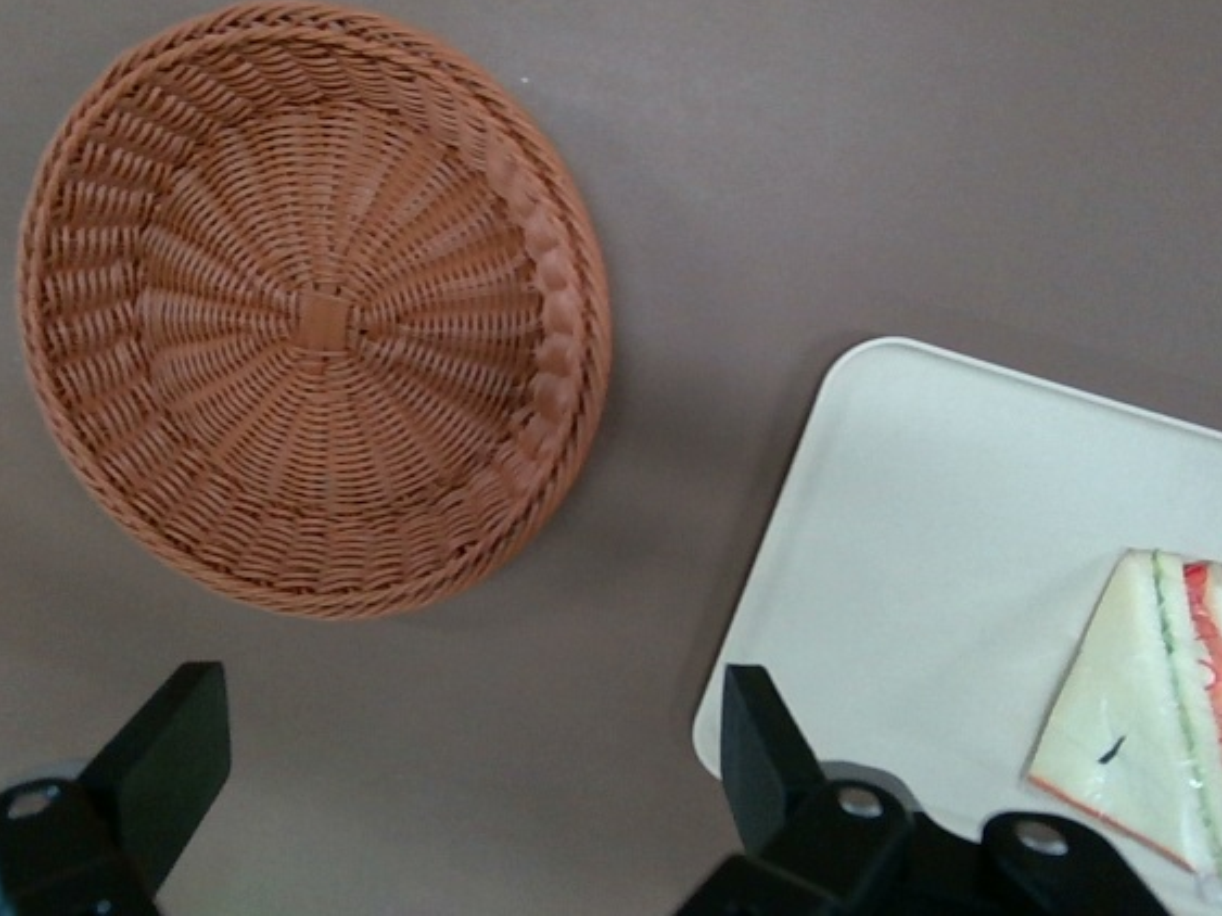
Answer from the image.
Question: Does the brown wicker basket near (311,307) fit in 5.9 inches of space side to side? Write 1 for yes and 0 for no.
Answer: 0

